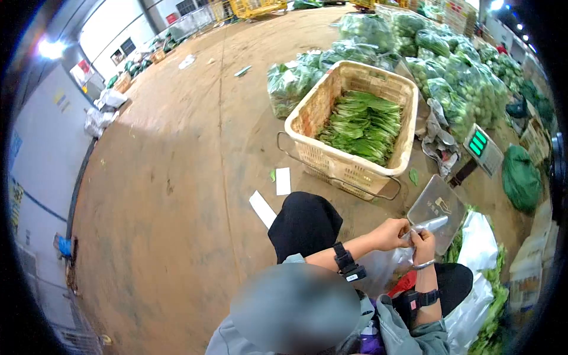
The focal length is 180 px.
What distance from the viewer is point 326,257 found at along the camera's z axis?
0.354 metres

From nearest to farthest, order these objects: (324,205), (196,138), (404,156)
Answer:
(324,205) < (404,156) < (196,138)

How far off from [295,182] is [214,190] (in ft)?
1.562

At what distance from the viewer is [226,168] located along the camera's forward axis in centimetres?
106.7

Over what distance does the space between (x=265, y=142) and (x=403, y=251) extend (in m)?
0.961

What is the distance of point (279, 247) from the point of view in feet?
1.472

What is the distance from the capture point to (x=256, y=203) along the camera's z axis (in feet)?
3.022

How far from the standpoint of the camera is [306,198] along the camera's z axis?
0.460m

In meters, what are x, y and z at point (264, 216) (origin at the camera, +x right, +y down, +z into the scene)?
(-0.110, 0.186, 0.875)

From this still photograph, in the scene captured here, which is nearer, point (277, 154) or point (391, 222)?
point (391, 222)

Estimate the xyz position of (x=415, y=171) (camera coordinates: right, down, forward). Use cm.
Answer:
(72.8, -4.0, 84.6)

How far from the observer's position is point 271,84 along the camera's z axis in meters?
1.020

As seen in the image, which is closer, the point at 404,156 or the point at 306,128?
the point at 404,156

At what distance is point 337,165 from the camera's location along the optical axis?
671 mm

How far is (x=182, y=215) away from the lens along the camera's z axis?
975 mm

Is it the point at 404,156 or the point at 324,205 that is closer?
the point at 324,205

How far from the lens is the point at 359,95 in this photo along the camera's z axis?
972mm

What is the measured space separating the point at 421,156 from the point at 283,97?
0.929m

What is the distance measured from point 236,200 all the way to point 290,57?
154.1cm

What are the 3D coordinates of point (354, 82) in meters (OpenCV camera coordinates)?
(0.412, -0.583, 0.939)

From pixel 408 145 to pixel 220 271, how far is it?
1.003 m

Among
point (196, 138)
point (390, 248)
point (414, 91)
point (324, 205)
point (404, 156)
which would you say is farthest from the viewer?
point (196, 138)

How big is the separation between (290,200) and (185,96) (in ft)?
6.584
